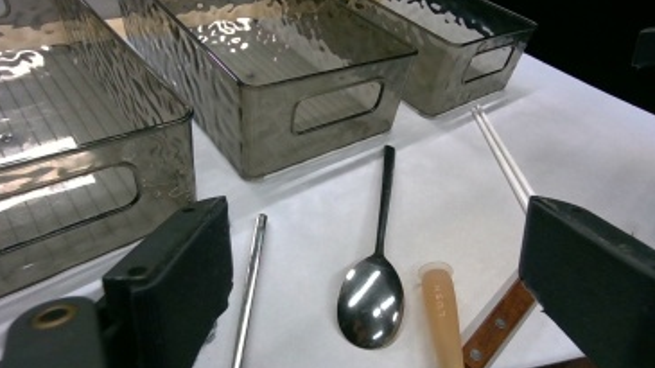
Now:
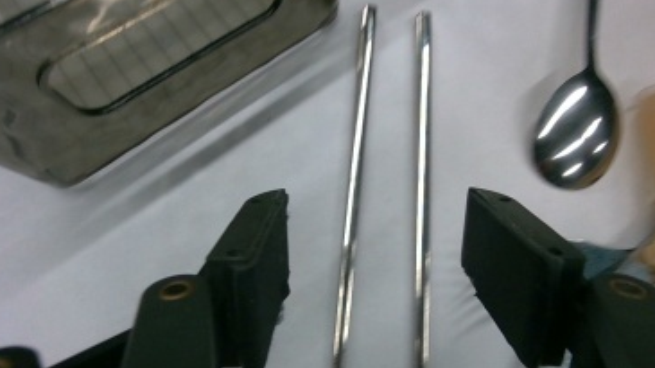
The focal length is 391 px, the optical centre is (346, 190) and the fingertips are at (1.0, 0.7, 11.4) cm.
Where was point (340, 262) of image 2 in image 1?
out of view
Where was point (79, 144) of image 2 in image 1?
out of view
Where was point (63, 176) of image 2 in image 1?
out of view
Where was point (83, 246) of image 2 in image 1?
out of view
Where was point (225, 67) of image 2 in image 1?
[89, 243]
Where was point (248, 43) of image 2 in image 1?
[115, 227]
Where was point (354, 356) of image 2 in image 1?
out of view
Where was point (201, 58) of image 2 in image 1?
[69, 231]
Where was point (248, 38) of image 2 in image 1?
[115, 223]
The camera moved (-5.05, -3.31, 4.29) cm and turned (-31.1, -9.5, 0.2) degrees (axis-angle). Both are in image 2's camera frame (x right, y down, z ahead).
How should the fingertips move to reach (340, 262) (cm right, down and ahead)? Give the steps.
In image 1: out of view, so can't triangulate
Depth ~ 15.8 cm
Right of the camera = (x - centre x) * depth / focal length = (340 - 346) * 15.8 / 391 = -0.2 cm
Down from the camera = (y - centre y) * depth / focal length = (262 - 190) * 15.8 / 391 = 2.9 cm
Offset = (right, down, depth) - fingertips = (-0.2, 2.9, 15.8) - (1.0, 0.7, 11.4) = (-1.2, 2.2, 4.4) cm
Would the fingertips close on that exact spot? no
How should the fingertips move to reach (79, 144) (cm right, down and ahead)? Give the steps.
In image 1: out of view, so can't triangulate
Depth ~ 14.0 cm
Right of the camera = (x - centre x) * depth / focal length = (79 - 346) * 14.0 / 391 = -9.6 cm
Down from the camera = (y - centre y) * depth / focal length = (144 - 190) * 14.0 / 391 = -1.6 cm
Offset = (right, down, depth) - fingertips = (-9.6, -1.6, 14.0) - (1.0, 0.7, 11.4) = (-10.6, -2.3, 2.6) cm
Would the fingertips close on that exact spot? no
